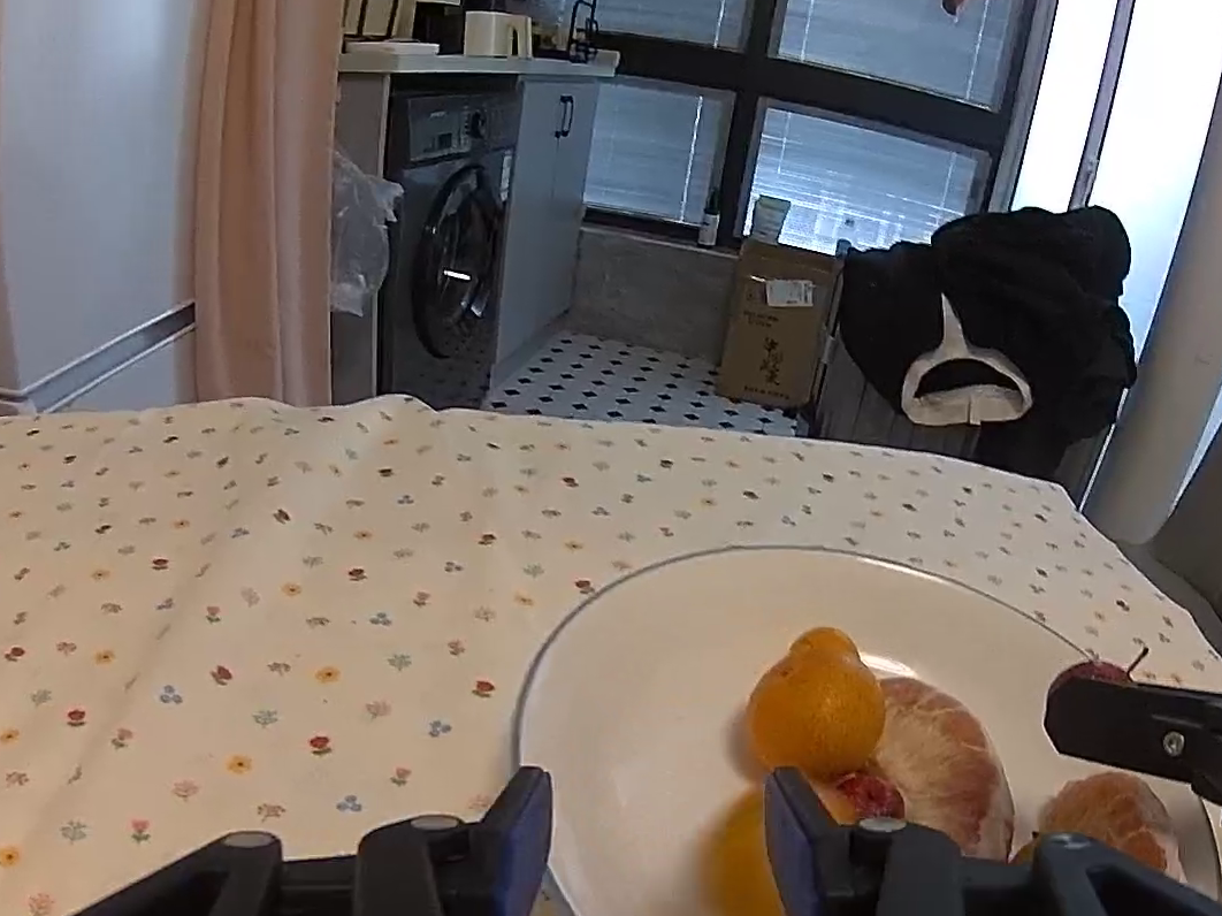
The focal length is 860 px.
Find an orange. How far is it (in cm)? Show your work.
Position in the image: (815, 710)
Opposite edges: (750, 697), (882, 724)
Size in pixels = sqrt((882 - 750)^2 + (724 - 697)^2) = 135 px
Actual size ≈ 3.9 cm
Distance = focal length * actual size / size in pixels = 860 * 3.9 / 135 = 24.8 cm
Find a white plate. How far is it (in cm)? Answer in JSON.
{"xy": [635, 695], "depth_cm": 25.4}
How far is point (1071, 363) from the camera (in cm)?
102.7
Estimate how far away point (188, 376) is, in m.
1.018
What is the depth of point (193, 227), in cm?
92.6
